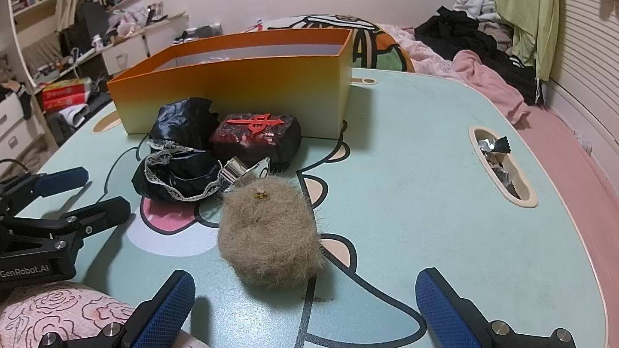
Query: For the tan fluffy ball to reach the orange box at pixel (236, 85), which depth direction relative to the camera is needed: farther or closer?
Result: Farther.
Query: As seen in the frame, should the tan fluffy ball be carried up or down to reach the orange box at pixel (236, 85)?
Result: Up.
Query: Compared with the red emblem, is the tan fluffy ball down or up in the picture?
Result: Down.
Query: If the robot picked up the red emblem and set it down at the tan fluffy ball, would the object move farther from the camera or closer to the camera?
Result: Closer.
